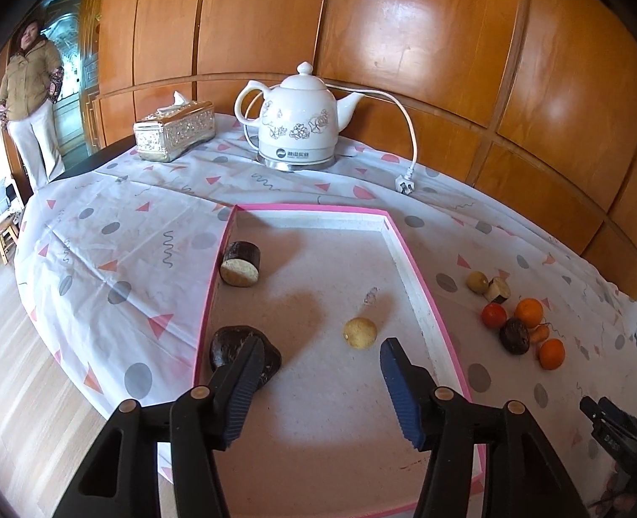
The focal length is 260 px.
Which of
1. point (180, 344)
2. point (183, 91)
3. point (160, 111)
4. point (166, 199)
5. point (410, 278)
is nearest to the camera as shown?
point (180, 344)

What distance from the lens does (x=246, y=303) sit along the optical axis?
0.216m

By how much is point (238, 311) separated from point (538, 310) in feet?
1.106

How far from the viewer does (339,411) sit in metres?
0.157

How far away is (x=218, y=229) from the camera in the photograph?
0.959ft

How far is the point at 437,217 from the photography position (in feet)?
1.196

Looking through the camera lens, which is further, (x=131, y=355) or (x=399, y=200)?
(x=399, y=200)

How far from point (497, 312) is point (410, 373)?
21.5cm

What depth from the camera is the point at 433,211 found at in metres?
0.368

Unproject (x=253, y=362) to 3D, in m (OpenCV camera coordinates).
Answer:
(-0.025, 0.040, 0.093)

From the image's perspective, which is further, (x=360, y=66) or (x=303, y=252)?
(x=360, y=66)

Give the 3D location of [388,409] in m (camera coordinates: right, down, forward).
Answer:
(0.051, 0.109, 0.161)

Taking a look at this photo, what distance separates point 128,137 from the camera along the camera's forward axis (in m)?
0.570

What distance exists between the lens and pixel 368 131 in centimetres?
49.2

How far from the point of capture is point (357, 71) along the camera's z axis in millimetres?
419

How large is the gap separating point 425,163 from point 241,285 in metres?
0.450

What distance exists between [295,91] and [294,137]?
0.083 metres

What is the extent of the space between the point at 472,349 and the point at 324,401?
0.156 m

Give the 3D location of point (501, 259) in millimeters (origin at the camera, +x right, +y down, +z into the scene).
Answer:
(290, -4, 337)

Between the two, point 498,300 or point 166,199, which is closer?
point 498,300

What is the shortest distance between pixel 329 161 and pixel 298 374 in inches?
15.41

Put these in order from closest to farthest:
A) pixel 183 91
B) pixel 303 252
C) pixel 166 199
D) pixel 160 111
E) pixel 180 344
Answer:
pixel 180 344 < pixel 303 252 < pixel 166 199 < pixel 160 111 < pixel 183 91

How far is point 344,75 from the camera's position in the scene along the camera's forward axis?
17.06 inches
